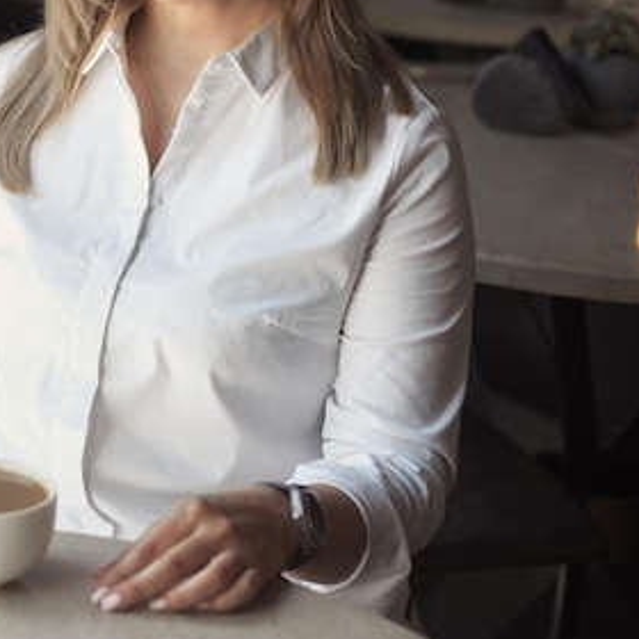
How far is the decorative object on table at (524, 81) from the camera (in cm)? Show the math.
Endpoints: (500, 53), (558, 133)
True span ~ 13.0 cm
Span in the image = sqrt((558 - 500)**2 + (133 - 53)**2) = 99 px
Focal length ~ 2090 px
Depth = focal length * true span / span in the image = 2090 * 13.0 / 99 = 274.4 cm
